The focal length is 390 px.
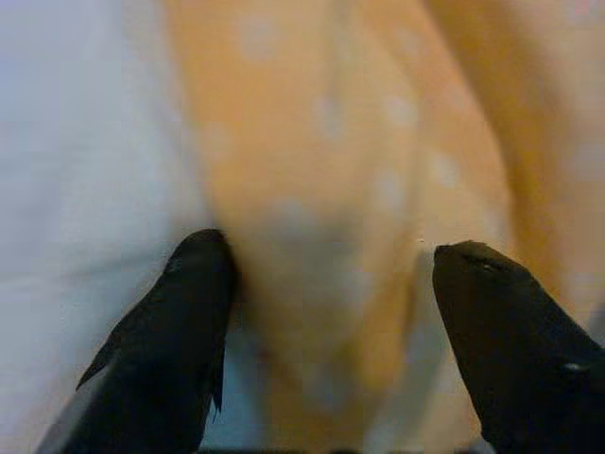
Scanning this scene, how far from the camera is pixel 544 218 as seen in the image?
12.0 cm

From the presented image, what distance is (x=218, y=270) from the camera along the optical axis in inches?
3.13

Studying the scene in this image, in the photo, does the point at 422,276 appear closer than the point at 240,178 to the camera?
No

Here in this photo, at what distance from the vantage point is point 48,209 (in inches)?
3.35

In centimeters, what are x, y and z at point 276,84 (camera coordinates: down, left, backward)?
(-3.0, 0.6, -8.1)

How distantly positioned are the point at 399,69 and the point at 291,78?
37mm

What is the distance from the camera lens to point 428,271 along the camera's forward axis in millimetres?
108

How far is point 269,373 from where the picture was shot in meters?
0.099

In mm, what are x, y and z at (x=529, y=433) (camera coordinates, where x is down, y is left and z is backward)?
(36, -39, -66)

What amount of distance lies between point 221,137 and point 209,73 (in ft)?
0.046

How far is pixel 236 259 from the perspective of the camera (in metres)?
0.087

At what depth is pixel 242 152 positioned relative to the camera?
0.276ft

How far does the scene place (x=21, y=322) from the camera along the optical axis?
80 millimetres

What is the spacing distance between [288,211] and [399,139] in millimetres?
35

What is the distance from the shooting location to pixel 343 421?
0.107 m

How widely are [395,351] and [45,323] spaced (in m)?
0.086

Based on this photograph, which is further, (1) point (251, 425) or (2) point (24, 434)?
(1) point (251, 425)

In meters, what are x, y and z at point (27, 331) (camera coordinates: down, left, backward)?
(0.022, 0.059, -0.080)

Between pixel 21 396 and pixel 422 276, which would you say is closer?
pixel 21 396

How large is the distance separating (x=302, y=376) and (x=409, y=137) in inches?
2.67
